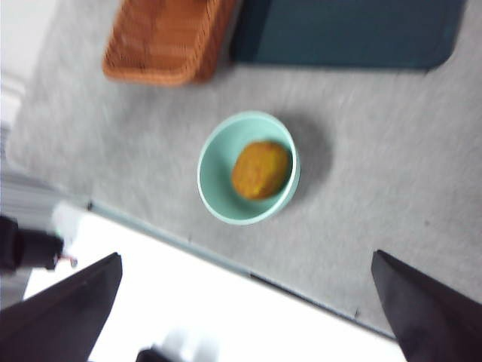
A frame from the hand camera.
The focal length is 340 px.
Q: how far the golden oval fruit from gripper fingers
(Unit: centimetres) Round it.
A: 24 centimetres.
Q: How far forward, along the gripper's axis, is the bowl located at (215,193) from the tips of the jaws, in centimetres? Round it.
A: 25 centimetres.
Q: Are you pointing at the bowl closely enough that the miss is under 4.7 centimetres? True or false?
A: False.
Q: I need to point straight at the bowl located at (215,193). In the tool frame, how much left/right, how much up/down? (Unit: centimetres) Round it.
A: 4 centimetres to the left, 8 centimetres down.
